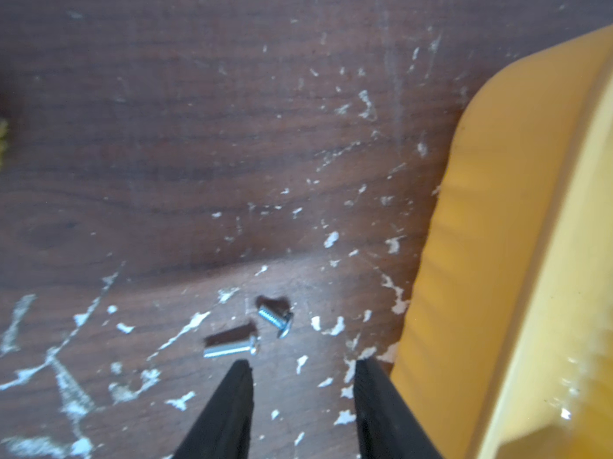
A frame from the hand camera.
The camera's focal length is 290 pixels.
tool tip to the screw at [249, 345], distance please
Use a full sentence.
The Euclidean distance from the gripper fingertips to the screw at [249, 345] is 4.4 centimetres.
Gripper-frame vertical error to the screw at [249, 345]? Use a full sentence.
For the arm to point straight at the screw at [249, 345], its up/down shift in the gripper's frame is 2.3 centimetres down.
